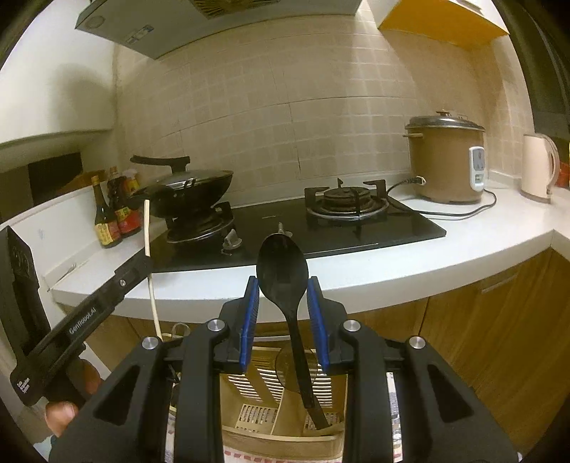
**Compare the depth of the spot at pixel (227, 279) and the spot at pixel (212, 232); which is closer to the camera?
[A] the spot at pixel (212, 232) [B] the spot at pixel (227, 279)**
B

**Work out how far the spot at pixel (139, 260) is from the camera's viewpoint.
[A] 31.8 centimetres [B] 16.3 centimetres [C] 8.3 centimetres [D] 4.3 centimetres**
B

**ok so the spot at pixel (411, 207) and the spot at pixel (409, 77), which one is further away from the camera in this shot
[A] the spot at pixel (411, 207) [B] the spot at pixel (409, 77)**
B

**Which of these is closer to the viewer: the spot at pixel (351, 306) or the spot at pixel (319, 210)?
[A] the spot at pixel (351, 306) [B] the spot at pixel (319, 210)**
A

**The spot at pixel (139, 260) and the spot at pixel (227, 279): distance?
[A] 11.6 centimetres [B] 18.3 centimetres**
B

**What's the distance between the spot at pixel (212, 232) and the spot at pixel (351, 306)?
[A] 39.0 centimetres [B] 19.1 centimetres [C] 4.6 centimetres [D] 9.4 centimetres**
A

